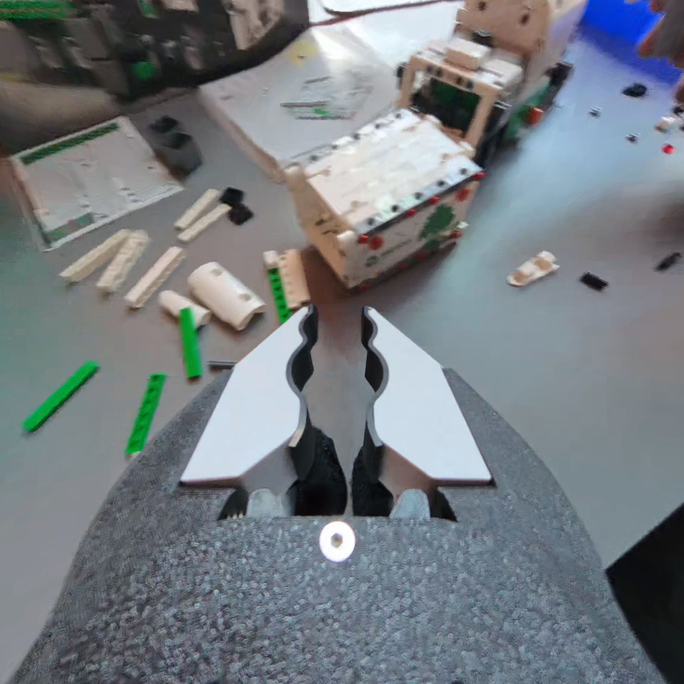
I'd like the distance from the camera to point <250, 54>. Roughly 33cm.
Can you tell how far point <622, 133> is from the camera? Roughly 28cm.
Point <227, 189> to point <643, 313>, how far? Roughly 33cm.
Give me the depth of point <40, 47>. Roughly 24cm.
